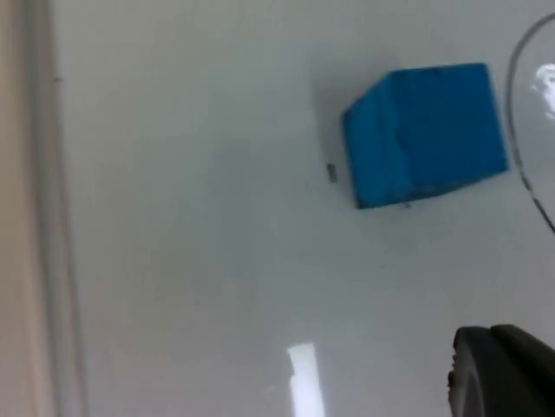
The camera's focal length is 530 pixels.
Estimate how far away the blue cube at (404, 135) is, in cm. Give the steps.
Physical span ≈ 7.0 cm
Edge pixels: (346, 147), (497, 117)
Span in the image = √((497 − 346)² + (147 − 117)²) = 154 px
Depth = focal length × physical span / span in the image = 530 × 7.0 / 154 = 24.1 cm
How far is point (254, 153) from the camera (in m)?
0.256
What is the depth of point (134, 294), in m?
0.228
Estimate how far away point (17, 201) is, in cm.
22.2
